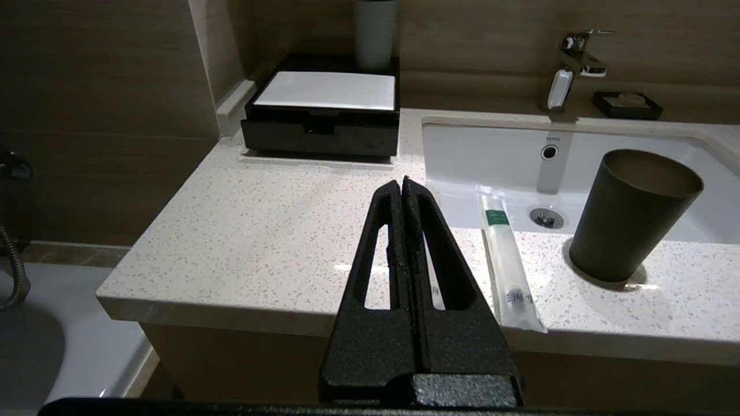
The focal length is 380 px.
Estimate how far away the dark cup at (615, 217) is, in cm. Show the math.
Real size ≈ 12.9 cm
Edge pixels: (575, 266), (666, 157)
Apparent size = √((666 − 575)² + (266 − 157)²) = 142 px
Depth = focal length × real size / apparent size = 380 × 12.9 / 142 = 34.5 cm
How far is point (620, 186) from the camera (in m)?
0.31
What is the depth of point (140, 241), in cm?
40.3
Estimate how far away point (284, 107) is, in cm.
51.5
